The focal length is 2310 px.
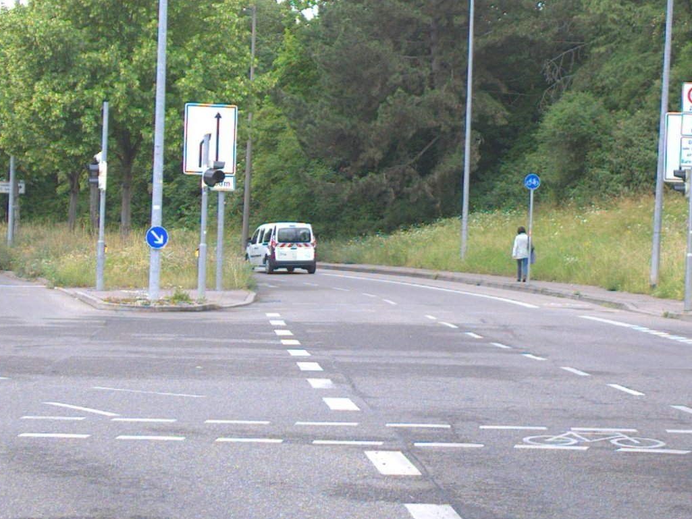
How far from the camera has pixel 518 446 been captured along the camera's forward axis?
1631 cm

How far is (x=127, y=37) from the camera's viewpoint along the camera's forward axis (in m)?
62.7

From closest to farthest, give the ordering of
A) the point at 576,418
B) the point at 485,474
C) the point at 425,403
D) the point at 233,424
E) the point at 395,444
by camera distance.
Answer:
the point at 485,474 → the point at 395,444 → the point at 233,424 → the point at 576,418 → the point at 425,403

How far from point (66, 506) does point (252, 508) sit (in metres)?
0.99

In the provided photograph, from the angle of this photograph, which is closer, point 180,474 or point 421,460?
point 180,474

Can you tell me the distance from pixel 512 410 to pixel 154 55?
42.7 metres

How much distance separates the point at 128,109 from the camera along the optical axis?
61213mm

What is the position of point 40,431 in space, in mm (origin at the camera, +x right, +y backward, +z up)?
(-2208, -16622, -1235)

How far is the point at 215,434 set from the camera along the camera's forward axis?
16.8m

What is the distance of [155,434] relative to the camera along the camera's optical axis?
16806 millimetres

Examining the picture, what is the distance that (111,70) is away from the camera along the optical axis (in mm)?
61422

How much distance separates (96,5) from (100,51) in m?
1.82

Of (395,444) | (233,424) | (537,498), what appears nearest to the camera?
(537,498)

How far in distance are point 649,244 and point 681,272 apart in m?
6.97

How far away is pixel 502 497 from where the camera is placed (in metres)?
13.0

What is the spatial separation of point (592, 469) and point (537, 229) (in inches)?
2549

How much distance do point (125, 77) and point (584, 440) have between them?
1793 inches

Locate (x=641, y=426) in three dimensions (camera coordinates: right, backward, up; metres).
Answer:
(2.32, -18.30, -1.31)

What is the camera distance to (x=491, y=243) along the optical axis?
260 feet

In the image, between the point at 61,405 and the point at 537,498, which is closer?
the point at 537,498

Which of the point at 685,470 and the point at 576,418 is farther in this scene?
the point at 576,418

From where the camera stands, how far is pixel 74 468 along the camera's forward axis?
1411 cm

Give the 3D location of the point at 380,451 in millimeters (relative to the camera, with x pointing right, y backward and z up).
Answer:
(231, -15733, -1294)
